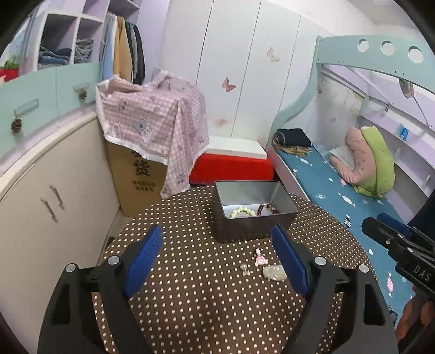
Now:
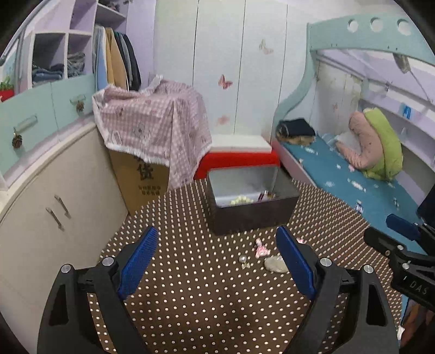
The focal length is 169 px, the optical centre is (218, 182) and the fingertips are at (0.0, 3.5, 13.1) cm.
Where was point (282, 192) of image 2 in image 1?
[282, 206]
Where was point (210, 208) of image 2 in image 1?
[213, 216]
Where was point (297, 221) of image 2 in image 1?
[293, 233]
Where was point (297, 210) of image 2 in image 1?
[293, 223]
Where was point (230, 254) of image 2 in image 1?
[232, 261]
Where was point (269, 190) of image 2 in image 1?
[269, 202]
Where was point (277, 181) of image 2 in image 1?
[276, 195]
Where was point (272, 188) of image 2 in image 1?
[271, 201]
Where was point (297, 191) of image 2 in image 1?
[296, 207]
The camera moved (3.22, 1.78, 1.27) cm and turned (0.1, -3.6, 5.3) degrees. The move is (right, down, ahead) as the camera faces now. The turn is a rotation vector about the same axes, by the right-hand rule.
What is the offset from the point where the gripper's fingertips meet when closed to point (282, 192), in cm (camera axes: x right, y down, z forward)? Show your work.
Match in image 1: (282, 206)
Lens distortion: too large to triangulate
Depth by eye ~ 31.2 cm
Right of the camera ~ 12.6 cm
Down from the camera ~ 1.9 cm
Offset = (right, down, depth) - fingertips = (12.6, 1.9, 31.2) - (0.0, 3.5, 13.1) = (12.6, -1.6, 18.1) cm
Between the fingers? no
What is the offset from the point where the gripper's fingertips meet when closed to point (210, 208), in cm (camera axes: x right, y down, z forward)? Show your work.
Match in image 1: (213, 216)
Lens distortion: small
With the camera's turn undone = (213, 216) rotated by (-0.1, 3.6, -5.3) degrees = (227, 216)
Parallax in x = 227 - 210 = 17 px
Pixels from centre = 227 - 218 = 9 px
Depth = (focal length * move right - pixels from centre * move ahead) / parallax = (169 * 3.22 - 9 * 1.27) / 17 = (544.18 - 11.43) / 17 = 532.75 / 17 = 31.3 cm
Right of the camera = (x - centre x) * depth / focal length = (210 - 218) * 31.3 / 169 = -1.5 cm
Down from the camera = (y - centre y) * depth / focal length = (208 - 182) * 31.3 / 169 = 4.8 cm
Offset = (right, down, depth) - fingertips = (-1.5, 4.8, 31.3) - (0.0, 3.5, 13.1) = (-1.5, 1.3, 18.2) cm
Between the fingers? no
